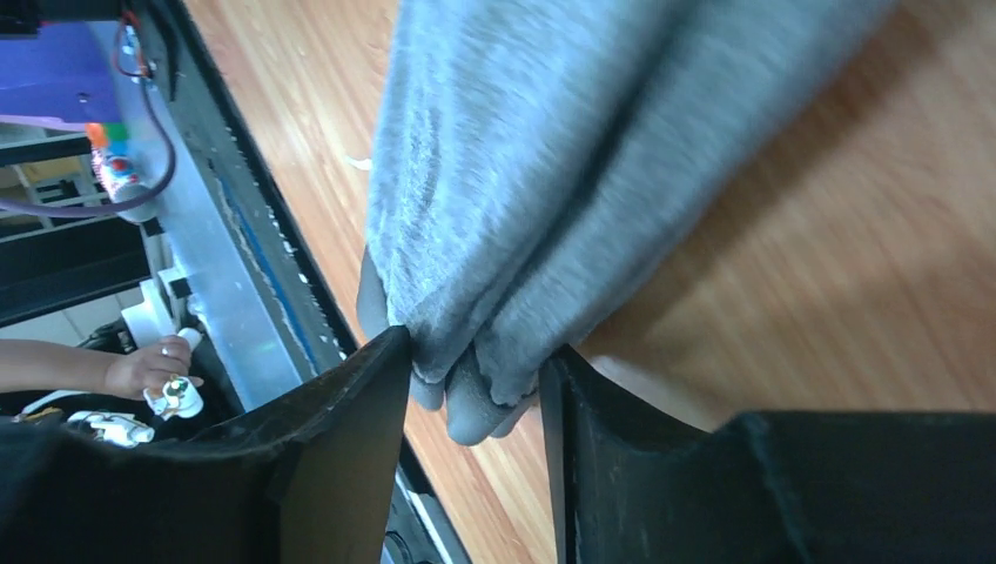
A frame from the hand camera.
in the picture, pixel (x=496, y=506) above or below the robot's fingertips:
Below.
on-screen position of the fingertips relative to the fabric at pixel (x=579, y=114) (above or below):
Below.
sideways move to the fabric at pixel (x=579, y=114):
Right 2.2 centimetres.
